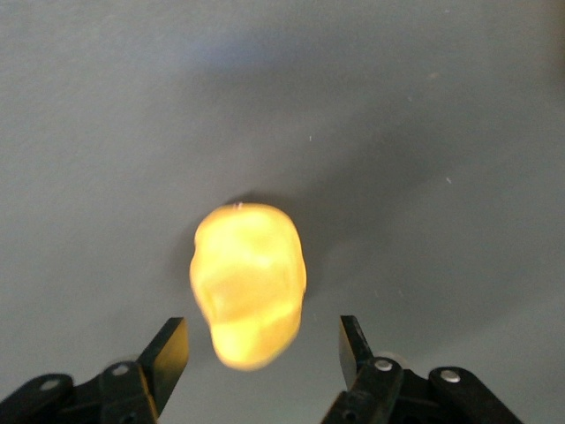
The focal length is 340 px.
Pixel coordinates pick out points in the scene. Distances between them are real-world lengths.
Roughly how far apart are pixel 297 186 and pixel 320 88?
0.054 meters

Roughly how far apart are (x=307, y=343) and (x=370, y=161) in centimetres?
14.3

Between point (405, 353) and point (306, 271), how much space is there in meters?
0.128

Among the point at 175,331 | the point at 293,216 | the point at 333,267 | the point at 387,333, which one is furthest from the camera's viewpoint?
the point at 387,333

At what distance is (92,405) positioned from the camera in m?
0.102

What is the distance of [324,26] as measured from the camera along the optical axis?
0.528 feet

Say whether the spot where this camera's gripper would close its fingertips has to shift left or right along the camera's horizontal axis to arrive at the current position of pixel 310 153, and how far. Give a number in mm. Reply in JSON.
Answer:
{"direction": "right", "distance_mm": 24}

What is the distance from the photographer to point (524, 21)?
0.175 metres

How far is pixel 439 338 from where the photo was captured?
10.97 inches

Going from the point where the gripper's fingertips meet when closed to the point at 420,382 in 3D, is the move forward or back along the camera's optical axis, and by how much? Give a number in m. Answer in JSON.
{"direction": "back", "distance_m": 0.053}

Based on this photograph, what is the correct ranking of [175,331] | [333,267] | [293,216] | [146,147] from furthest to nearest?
[333,267] > [293,216] > [146,147] > [175,331]

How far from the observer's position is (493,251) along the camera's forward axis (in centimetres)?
24.5

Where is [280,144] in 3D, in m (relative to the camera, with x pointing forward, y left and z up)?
(0.183, 0.003, 0.038)

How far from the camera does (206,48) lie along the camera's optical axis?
157mm

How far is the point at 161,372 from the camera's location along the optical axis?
12.4cm

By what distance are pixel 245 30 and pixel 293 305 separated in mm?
137

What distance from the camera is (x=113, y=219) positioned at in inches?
7.34

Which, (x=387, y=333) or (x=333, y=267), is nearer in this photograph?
(x=333, y=267)

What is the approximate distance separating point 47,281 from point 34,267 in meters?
0.011

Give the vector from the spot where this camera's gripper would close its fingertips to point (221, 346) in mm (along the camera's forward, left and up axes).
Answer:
(13, 23, -6)

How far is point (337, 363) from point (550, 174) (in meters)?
0.202

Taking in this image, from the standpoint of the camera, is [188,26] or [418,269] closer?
[188,26]

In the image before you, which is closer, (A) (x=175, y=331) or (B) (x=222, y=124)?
(A) (x=175, y=331)

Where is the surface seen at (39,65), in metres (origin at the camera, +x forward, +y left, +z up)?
(0.149, 0.108, 0.066)

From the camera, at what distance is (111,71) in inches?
6.09

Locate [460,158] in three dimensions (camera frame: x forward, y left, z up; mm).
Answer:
(205, -106, 35)

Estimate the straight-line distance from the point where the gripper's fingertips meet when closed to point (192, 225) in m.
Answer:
0.078
